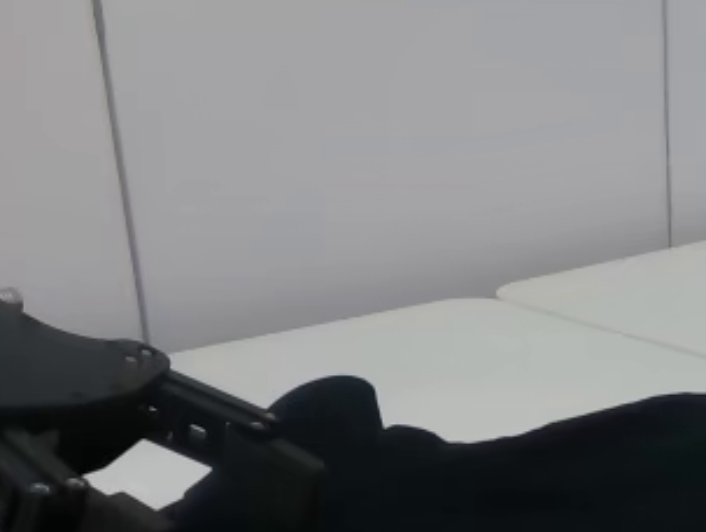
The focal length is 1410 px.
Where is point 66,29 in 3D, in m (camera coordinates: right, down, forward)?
(-0.161, -0.133, 0.840)

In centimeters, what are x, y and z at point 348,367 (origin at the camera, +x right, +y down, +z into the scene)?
(-0.3, 5.4, 75.9)

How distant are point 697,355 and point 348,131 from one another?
0.983 feet

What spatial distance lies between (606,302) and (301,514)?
18.13 inches

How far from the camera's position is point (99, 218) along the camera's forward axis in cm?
86.4

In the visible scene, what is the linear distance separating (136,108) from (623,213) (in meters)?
0.365

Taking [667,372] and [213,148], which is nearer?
[667,372]

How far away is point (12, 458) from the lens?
39.4 centimetres

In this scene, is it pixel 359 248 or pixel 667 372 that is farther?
pixel 359 248

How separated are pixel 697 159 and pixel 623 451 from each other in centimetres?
51.5

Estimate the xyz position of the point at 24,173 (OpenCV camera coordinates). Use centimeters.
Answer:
(-18.7, -5.2, 84.2)

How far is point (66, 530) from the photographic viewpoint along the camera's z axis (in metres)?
0.388

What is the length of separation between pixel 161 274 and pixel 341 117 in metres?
0.152

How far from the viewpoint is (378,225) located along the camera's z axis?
941 mm

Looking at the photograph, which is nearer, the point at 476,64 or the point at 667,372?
the point at 667,372

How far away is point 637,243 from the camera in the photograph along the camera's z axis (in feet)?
3.392

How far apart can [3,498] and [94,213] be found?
48.8 centimetres

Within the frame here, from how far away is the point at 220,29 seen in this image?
87.6 centimetres

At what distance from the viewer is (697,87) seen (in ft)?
3.373

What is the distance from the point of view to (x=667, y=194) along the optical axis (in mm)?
1036

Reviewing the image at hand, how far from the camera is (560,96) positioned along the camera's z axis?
98.5cm
